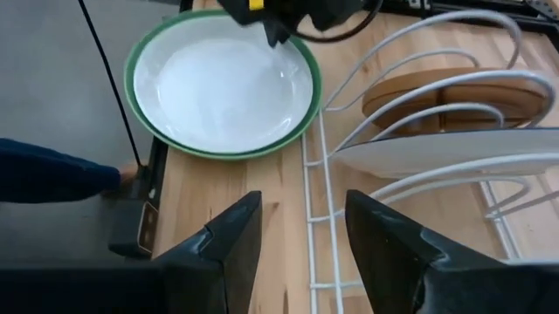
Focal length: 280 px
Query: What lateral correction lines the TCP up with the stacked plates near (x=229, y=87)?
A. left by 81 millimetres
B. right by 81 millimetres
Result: A
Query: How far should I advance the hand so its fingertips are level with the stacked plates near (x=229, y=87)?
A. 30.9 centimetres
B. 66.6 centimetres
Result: A
